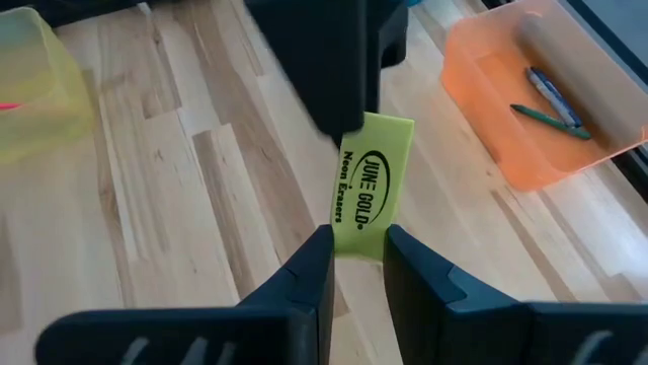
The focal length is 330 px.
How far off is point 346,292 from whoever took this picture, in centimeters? Approximately 29.8 centimeters
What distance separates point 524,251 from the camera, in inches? Approximately 12.3 inches
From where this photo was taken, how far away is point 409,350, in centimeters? Approximately 7.8 centimeters
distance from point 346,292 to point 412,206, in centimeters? Approximately 10.6 centimeters
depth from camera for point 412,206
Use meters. Approximately 0.329 meters
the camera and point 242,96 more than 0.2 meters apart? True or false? True
